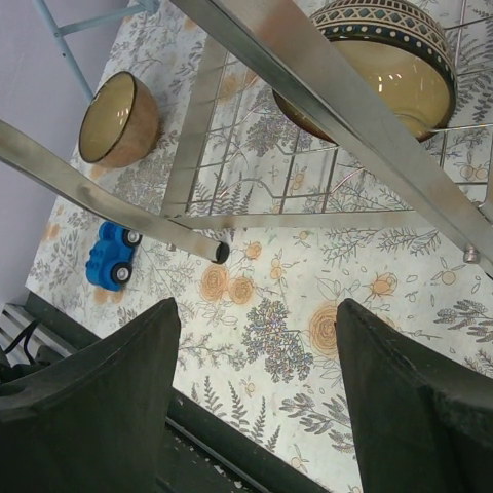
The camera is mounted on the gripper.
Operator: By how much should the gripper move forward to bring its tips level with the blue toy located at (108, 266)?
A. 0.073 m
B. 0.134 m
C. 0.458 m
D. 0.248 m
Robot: D.
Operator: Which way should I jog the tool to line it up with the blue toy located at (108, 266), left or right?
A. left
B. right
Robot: A.
